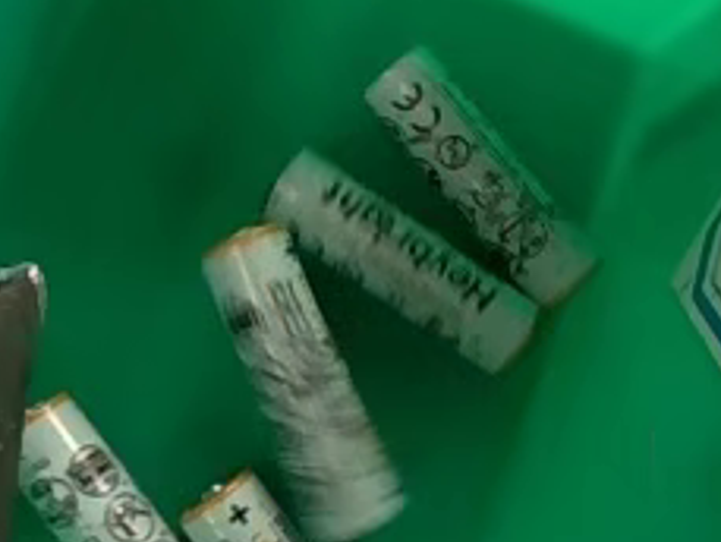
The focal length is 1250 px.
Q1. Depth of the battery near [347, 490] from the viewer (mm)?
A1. about 187mm

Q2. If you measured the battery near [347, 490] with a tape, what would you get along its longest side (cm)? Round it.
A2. about 5cm

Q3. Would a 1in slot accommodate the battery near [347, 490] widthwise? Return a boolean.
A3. true

